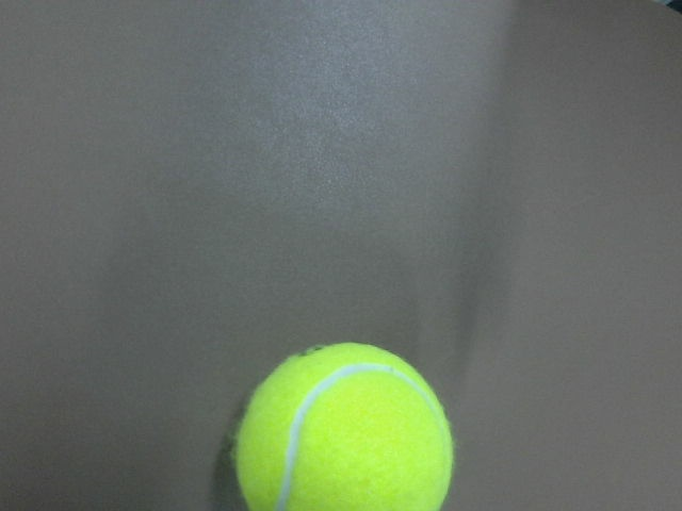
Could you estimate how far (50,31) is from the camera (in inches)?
7.39

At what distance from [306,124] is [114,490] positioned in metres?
0.159

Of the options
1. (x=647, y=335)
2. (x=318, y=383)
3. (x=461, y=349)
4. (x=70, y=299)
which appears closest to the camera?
(x=318, y=383)

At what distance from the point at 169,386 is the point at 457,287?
0.124 metres

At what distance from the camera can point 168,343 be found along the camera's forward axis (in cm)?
18.7

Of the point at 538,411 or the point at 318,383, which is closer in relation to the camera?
the point at 318,383

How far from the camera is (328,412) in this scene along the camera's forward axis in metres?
0.142

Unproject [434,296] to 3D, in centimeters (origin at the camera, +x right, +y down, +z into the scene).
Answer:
(4.0, 1.8, 21.1)

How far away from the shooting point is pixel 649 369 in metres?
0.230

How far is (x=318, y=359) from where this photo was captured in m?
0.157

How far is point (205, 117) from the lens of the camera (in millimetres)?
197

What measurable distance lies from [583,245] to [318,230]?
0.125 m

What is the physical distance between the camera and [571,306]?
22.4 centimetres

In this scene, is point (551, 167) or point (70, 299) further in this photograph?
point (551, 167)

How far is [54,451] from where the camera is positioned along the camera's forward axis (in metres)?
0.176

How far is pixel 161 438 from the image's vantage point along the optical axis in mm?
184

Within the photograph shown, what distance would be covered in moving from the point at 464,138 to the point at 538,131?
0.126 feet

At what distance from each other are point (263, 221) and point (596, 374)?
164mm

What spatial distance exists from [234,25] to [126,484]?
18.5 cm

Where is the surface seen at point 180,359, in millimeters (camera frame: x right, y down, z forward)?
(-61, 40, 188)

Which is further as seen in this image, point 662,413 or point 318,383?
point 662,413

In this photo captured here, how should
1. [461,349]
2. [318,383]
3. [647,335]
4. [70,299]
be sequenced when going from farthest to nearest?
[647,335], [461,349], [70,299], [318,383]

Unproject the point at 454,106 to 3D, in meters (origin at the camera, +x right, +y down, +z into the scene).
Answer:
(0.051, -0.066, 0.221)
